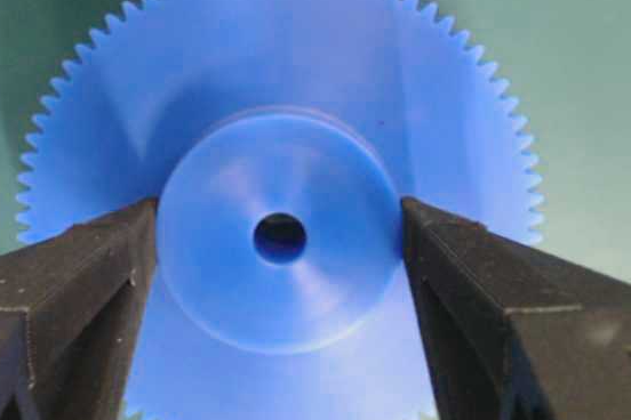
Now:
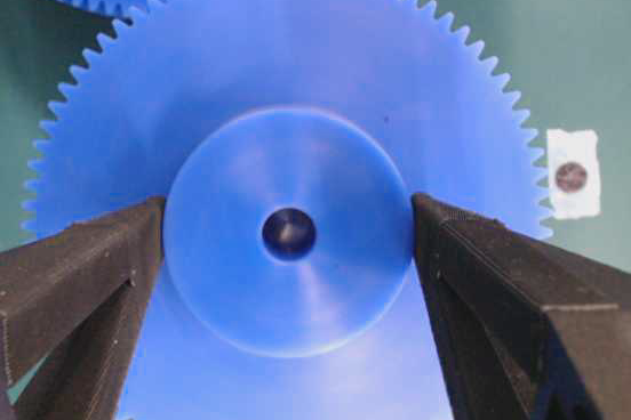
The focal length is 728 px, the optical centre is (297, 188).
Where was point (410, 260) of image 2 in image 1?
moved
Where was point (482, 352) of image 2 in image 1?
on the gripper
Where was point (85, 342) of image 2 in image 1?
on the gripper
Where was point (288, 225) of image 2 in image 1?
moved
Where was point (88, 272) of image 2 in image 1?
on the gripper
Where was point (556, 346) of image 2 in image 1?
on the gripper
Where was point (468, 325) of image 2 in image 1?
on the gripper
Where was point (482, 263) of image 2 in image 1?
on the gripper
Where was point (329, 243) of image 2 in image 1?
moved
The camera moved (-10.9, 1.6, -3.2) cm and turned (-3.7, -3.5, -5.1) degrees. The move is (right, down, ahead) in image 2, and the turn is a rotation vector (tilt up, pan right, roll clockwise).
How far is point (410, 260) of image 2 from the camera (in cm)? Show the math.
In image 1: it moved, so can't triangulate
Depth ≈ 14.6 cm
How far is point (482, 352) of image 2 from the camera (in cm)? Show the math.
In image 1: it moves with the camera, so can't triangulate
Depth ≈ 13.3 cm
